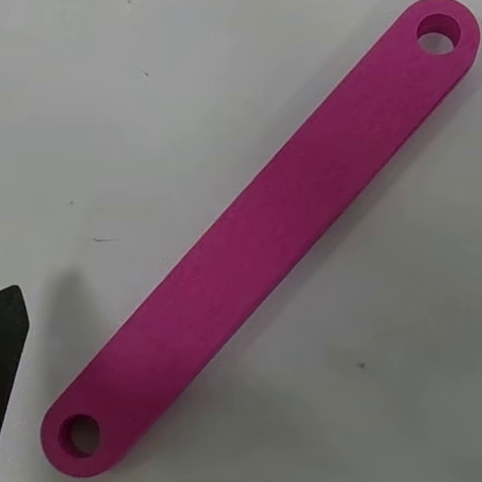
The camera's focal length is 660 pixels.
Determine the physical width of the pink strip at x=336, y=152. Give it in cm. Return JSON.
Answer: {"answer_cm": 1.8}
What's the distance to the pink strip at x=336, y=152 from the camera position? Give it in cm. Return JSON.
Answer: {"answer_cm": 13.6}
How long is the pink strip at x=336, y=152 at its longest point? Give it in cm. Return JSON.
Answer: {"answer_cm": 12.8}
